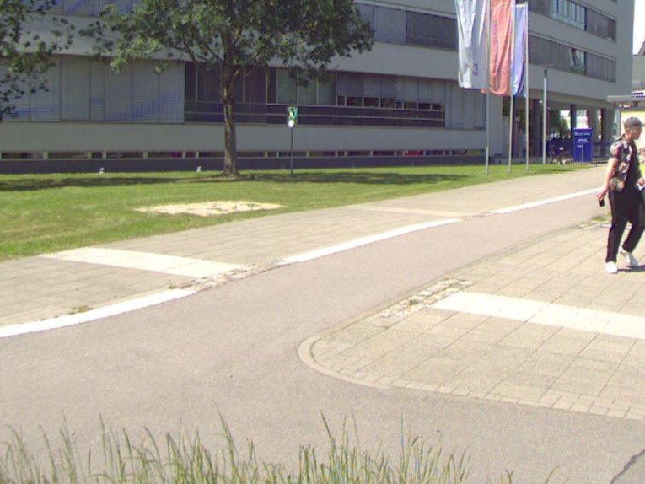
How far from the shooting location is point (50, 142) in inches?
1323

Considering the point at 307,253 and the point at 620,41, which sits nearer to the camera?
the point at 307,253

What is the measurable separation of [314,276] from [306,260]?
43.7 inches

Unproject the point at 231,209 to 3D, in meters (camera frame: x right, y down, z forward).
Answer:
(-1.67, -0.58, 15.27)

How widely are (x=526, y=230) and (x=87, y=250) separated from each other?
6788 mm

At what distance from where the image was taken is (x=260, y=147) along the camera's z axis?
38.7 meters

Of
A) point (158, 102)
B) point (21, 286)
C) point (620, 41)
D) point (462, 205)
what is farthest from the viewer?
point (620, 41)

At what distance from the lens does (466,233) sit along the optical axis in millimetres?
12759

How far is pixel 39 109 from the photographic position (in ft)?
109

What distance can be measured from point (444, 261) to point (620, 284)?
78.7 inches

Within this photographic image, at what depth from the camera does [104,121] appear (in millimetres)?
34589

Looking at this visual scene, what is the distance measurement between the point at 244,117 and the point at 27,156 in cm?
990

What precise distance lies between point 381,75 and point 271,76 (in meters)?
7.03

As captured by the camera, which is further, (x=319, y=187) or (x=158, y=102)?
(x=158, y=102)

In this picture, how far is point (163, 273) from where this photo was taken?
888 centimetres

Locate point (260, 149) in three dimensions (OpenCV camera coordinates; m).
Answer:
(-2.88, -4.13, 38.53)

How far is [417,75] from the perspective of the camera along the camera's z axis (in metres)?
44.9

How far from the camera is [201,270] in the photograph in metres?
9.11

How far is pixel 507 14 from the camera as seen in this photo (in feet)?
111

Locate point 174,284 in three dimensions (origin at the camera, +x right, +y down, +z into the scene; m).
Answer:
(-1.47, 0.40, 8.33)

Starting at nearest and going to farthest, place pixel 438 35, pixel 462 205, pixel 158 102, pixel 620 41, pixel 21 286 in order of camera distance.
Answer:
pixel 21 286
pixel 462 205
pixel 158 102
pixel 438 35
pixel 620 41

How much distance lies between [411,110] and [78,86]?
18.6m
